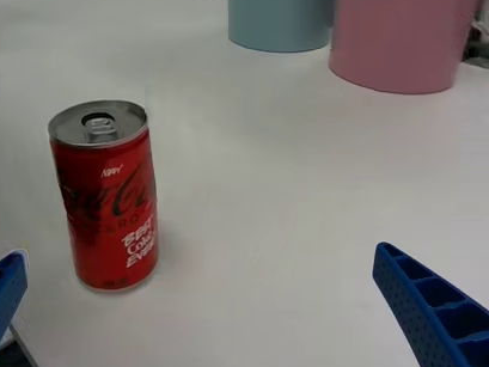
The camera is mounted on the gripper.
The z-distance from the camera to the can is 0.241 meters.
A grasp on the can requires a jaw opening of about 0.050 meters.
Along its longest axis, the can measures 0.109 meters.
